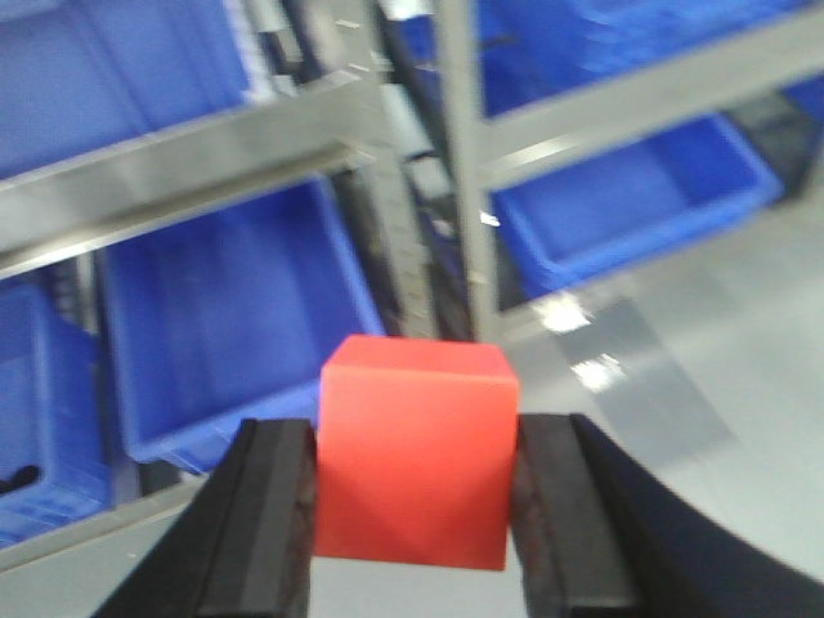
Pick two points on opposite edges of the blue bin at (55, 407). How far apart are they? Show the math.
Physical size: about 32.0 cm
Edges: (55, 314), (55, 527)
Apparent size = 527 - 314 = 213 px
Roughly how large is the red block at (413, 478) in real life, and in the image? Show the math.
Physical size: about 3.8 cm
Edges: (408, 562), (423, 341)
Apparent size = sqrt((423 - 408)^2 + (562 - 341)^2) = 222 px
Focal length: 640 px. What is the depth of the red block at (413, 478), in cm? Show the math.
Distance = focal length * physical size / apparent size = 640 * 3.8 / 222 = 11.0 cm
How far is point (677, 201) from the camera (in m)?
1.226
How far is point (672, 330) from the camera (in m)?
1.314
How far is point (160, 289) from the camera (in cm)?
110.4
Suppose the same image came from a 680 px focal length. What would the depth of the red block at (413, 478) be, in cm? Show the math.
Distance = focal length * physical size / apparent size = 680 * 3.8 / 222 = 11.6 cm
